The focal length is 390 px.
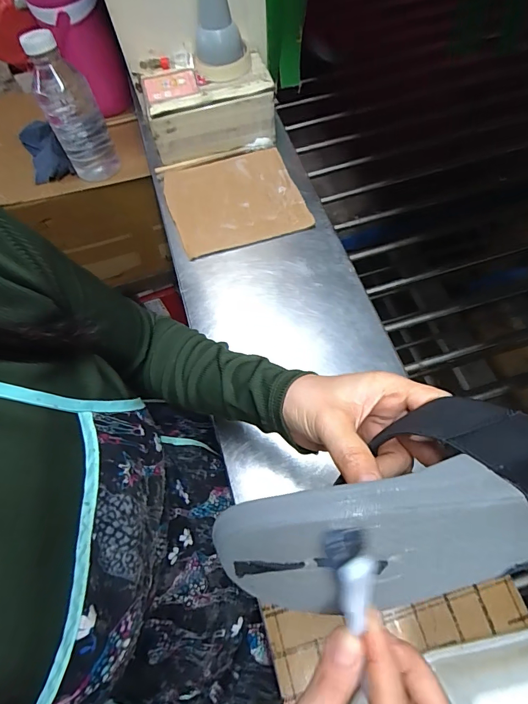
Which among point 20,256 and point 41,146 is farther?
point 41,146

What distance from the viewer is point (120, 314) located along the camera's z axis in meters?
0.34

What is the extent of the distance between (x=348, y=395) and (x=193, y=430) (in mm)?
296

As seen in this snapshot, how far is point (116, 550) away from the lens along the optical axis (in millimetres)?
245

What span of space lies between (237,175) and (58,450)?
52.4 cm

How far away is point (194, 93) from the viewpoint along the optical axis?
586mm

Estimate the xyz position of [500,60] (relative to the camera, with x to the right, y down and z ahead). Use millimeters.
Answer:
(478, -590, 798)

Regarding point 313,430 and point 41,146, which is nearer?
point 313,430

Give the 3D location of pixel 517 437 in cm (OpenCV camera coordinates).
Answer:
(13.7, 4.6, 21.3)

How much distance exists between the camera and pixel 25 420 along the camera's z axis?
0.21 m

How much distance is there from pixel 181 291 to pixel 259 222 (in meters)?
0.16

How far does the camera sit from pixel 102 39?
2.282ft

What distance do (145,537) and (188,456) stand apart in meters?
0.20

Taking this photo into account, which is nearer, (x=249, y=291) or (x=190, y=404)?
(x=190, y=404)

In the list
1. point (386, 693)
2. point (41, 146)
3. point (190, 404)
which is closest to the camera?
point (386, 693)

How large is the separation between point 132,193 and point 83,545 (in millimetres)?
739

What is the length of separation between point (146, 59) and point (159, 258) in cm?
43.0

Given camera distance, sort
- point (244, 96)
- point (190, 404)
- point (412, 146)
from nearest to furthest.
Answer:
point (190, 404) < point (244, 96) < point (412, 146)

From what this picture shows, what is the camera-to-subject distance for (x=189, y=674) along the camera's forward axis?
389 mm

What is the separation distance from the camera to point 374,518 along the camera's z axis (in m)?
0.18

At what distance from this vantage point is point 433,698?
19.8 centimetres

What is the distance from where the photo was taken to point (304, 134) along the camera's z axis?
2.461 feet

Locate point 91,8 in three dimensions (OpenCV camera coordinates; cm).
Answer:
(-28.5, -56.5, 64.9)
